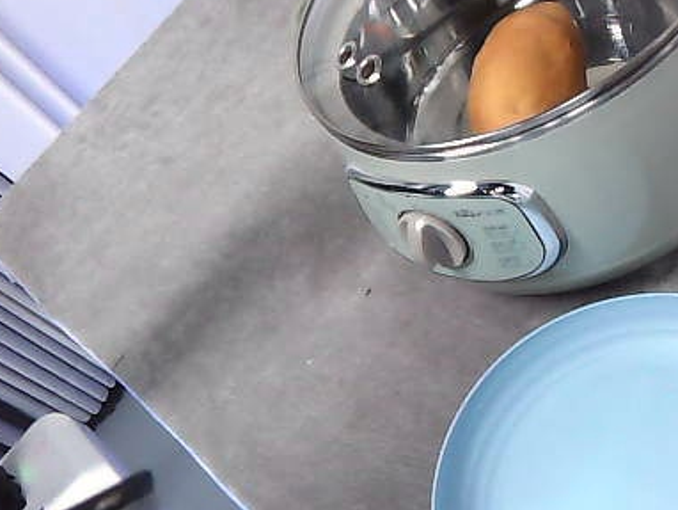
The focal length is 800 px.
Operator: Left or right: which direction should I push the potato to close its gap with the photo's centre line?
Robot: Left.
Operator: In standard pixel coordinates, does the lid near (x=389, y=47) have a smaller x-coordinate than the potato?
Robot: Yes.
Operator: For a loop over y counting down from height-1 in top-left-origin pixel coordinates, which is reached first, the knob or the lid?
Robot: The knob.
